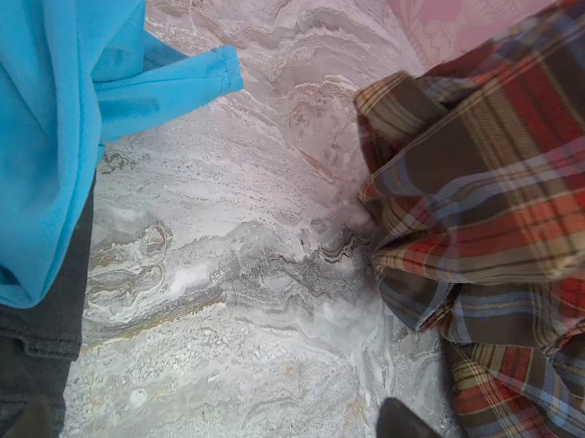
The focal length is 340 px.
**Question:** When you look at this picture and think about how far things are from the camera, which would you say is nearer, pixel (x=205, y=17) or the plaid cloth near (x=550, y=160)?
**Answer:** the plaid cloth near (x=550, y=160)

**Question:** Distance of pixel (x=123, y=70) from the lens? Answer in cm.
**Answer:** 17.2 cm

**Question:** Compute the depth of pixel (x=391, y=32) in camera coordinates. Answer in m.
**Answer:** 0.574 m

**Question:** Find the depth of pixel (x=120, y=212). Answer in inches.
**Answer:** 8.9 in

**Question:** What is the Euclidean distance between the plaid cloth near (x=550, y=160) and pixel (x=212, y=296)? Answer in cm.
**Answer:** 21.8 cm

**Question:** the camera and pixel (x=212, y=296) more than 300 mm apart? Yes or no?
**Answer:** no

